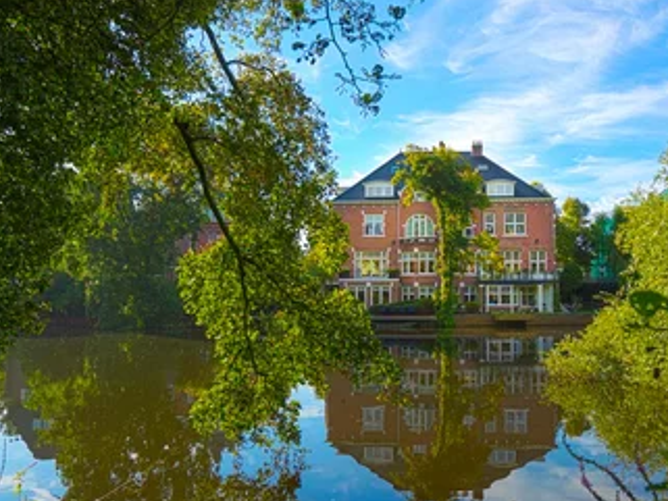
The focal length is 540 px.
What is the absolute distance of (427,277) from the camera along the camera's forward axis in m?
36.7

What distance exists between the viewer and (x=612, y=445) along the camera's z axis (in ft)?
30.6

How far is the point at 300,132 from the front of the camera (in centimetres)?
672

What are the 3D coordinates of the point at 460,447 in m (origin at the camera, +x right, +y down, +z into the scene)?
(2.49, 3.84, 10.17)

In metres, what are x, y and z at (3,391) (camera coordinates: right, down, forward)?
(-9.57, 4.18, 16.46)

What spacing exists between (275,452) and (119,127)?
24.6ft

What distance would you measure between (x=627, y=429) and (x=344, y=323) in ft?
24.4

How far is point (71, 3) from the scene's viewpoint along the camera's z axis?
3698 mm

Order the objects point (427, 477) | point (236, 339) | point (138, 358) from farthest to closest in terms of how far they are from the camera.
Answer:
point (138, 358) → point (427, 477) → point (236, 339)

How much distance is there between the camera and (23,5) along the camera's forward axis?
3.44 m

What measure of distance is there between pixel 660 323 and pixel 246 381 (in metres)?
8.44

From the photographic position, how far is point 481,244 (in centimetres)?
2634

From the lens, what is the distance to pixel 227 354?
602cm

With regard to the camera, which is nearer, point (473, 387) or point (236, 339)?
point (236, 339)

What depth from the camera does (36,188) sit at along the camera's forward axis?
381cm

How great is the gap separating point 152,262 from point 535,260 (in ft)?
80.9

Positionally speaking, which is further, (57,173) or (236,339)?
(236,339)

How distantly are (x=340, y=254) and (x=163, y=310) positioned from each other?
29062 mm

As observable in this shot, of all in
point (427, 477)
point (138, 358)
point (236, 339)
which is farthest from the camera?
point (138, 358)

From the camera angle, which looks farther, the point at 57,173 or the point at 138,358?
the point at 138,358

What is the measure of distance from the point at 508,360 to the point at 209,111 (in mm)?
17328

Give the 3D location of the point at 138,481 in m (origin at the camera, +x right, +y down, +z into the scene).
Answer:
(-3.04, 3.66, 8.65)

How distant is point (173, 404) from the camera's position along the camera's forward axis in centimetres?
1418
